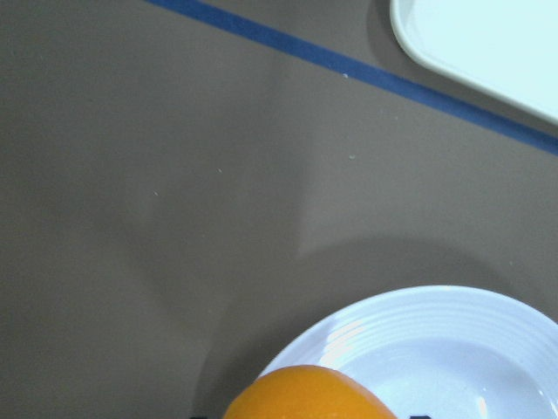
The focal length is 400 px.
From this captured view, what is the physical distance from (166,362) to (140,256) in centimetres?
6.1

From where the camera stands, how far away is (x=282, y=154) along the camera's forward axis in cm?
22.2

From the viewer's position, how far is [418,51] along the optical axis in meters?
0.214

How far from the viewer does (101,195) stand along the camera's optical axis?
0.214 meters

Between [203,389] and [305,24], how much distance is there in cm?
20.8

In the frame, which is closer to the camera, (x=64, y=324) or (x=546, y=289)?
(x=64, y=324)

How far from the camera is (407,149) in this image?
0.229 meters

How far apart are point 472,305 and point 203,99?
0.175 metres

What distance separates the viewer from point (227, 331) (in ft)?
0.736

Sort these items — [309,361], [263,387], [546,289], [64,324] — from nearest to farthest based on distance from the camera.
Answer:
[263,387], [309,361], [64,324], [546,289]

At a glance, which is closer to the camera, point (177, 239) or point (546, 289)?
point (177, 239)

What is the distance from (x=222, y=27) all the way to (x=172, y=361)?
7.18 inches

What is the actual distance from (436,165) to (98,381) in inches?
8.81

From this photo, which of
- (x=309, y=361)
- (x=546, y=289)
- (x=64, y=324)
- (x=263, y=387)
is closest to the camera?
(x=263, y=387)

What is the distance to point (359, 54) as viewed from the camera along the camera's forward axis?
0.222m

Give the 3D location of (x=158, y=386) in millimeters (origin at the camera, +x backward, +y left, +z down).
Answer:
(-223, 67, 96)

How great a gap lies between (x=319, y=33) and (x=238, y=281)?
0.142 metres

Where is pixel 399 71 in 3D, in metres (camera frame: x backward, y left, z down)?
(-0.225, -0.067, -0.078)

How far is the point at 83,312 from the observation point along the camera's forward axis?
0.218 metres

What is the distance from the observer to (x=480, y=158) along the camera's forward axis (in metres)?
0.234

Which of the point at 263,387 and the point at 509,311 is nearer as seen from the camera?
the point at 263,387

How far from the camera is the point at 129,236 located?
0.218 metres

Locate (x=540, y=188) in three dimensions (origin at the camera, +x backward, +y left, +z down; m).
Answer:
(-0.239, -0.155, -0.014)
